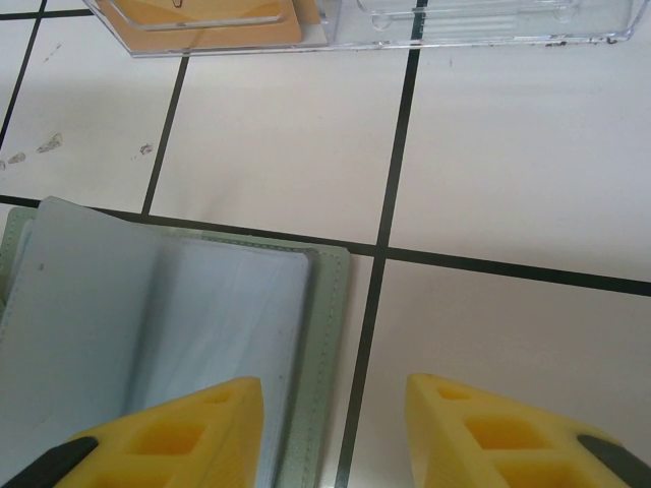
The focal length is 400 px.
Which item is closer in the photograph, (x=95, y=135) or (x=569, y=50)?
(x=569, y=50)

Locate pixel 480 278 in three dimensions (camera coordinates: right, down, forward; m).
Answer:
(0.048, 0.009, 0.124)

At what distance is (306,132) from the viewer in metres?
0.151

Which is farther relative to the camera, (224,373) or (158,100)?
(158,100)

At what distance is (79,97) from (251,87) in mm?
92

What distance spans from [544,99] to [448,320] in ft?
0.255

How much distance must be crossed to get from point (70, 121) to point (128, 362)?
0.398ft

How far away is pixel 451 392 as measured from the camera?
8.0cm

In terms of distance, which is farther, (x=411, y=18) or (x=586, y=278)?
(x=411, y=18)

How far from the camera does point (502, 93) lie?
13.2cm

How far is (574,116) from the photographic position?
4.91 inches

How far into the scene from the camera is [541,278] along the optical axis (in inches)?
4.68

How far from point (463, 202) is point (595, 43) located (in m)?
0.066

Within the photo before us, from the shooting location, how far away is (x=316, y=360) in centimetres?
13.2

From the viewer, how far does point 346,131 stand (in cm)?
14.6

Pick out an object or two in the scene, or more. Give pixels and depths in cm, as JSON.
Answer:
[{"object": "tan card", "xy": [235, 24], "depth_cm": 16.1}]

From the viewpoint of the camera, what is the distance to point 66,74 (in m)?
0.196

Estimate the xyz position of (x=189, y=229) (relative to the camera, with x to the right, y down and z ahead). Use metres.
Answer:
(-0.053, -0.008, 0.158)
